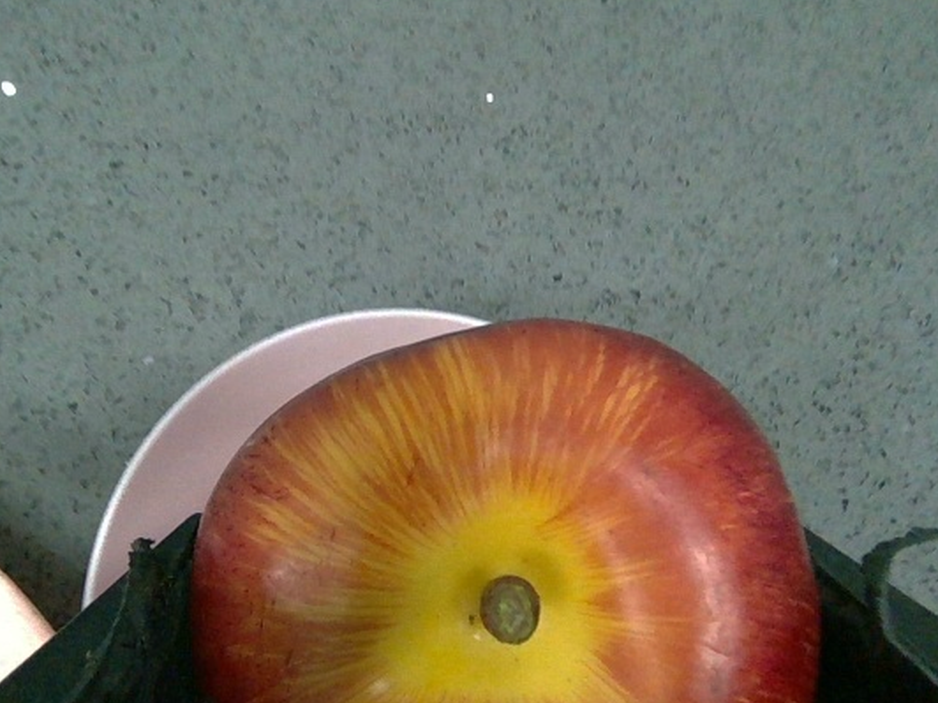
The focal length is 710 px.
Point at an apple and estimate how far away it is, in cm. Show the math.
Pixel: (501, 587)
Endpoints: (193, 572), (811, 572)
Size in pixels = 811 - 193 = 618 px
Physical size: about 6.7 cm
Distance = focal length * physical size / size in pixels = 710 * 6.7 / 618 = 7.7 cm
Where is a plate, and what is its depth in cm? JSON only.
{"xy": [173, 473], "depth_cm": 14.0}
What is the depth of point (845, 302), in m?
0.223
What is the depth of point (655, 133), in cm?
24.0
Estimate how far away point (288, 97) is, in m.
0.228
